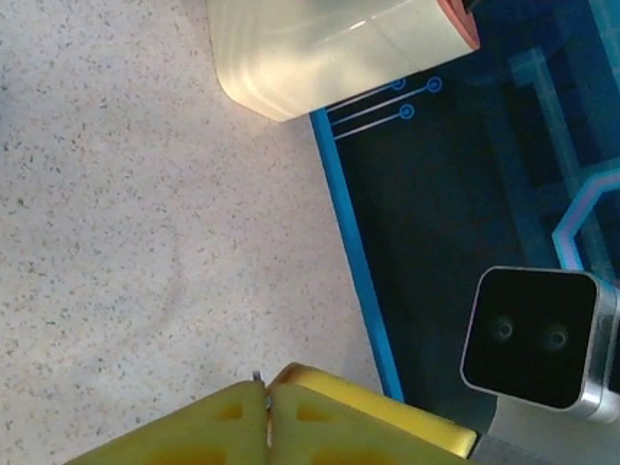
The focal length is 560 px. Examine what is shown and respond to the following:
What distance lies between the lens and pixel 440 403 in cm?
66.2

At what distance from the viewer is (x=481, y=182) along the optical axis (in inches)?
24.70

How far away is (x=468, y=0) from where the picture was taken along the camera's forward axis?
0.481m

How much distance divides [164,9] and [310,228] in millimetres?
250

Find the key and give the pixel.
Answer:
[260, 379]

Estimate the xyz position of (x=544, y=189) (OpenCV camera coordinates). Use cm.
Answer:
(24.0, -4.4, 59.9)

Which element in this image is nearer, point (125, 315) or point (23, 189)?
point (23, 189)

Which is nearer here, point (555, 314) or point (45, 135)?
point (555, 314)

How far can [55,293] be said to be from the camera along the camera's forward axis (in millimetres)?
302

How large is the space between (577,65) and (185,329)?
464 millimetres

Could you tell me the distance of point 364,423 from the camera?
77 mm

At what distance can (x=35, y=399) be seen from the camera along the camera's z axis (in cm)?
27.7

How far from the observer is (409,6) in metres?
0.414

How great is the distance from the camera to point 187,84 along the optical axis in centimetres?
45.6

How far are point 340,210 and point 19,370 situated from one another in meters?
0.460

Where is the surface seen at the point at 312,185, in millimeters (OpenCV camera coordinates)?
(2, -51, 606)

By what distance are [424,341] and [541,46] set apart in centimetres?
34.3

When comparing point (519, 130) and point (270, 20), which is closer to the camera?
point (270, 20)
